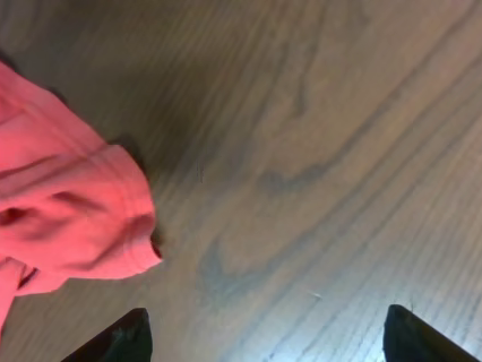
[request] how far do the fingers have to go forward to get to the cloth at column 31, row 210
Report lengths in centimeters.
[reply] 12.8
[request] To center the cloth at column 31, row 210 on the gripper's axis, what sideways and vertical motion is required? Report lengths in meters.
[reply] left by 0.144 / down by 0.027
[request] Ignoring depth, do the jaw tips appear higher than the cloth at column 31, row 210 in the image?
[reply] no
